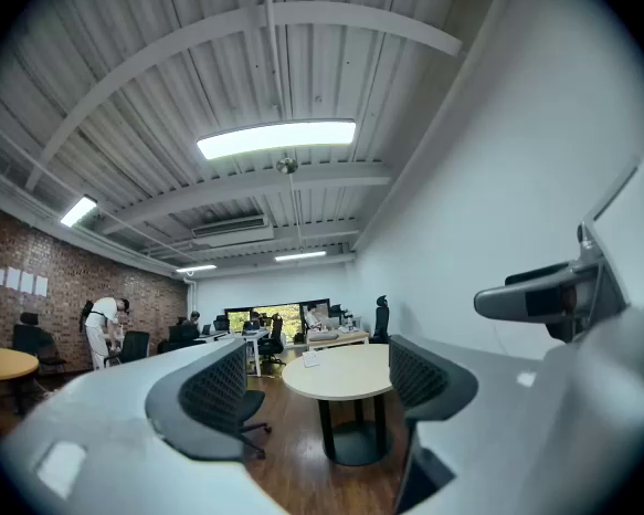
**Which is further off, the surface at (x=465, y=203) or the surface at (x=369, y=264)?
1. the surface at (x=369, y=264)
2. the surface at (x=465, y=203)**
1

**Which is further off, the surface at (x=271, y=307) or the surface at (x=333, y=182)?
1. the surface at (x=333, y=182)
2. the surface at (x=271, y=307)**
2

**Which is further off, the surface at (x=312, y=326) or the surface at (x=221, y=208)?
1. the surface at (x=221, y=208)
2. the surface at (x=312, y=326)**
2

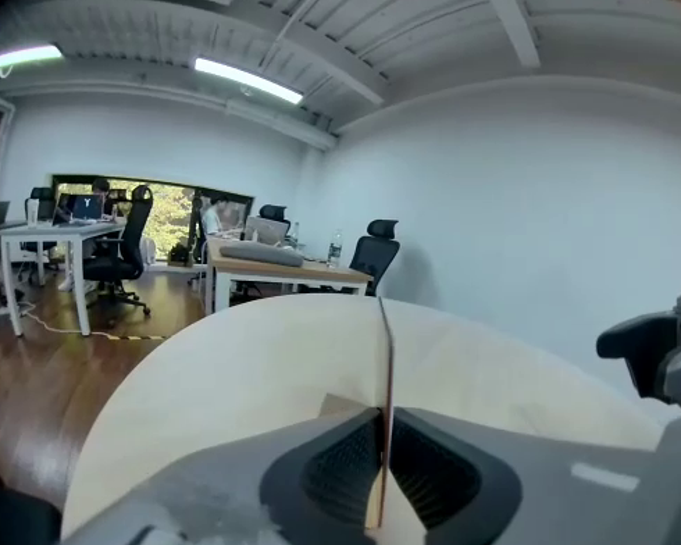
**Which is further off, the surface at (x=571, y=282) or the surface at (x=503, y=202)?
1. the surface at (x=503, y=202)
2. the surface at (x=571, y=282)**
1

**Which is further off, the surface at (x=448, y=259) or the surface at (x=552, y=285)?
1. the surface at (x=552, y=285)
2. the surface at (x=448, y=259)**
2

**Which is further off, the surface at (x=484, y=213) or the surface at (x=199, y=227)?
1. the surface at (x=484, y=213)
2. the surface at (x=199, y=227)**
2

